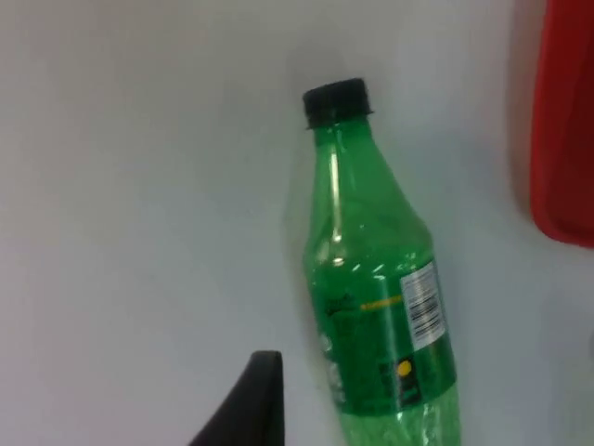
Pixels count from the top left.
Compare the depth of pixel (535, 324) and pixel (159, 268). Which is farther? pixel (535, 324)
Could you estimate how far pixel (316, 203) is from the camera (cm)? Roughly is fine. about 26 cm
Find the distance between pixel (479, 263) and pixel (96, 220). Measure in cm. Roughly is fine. about 19 cm
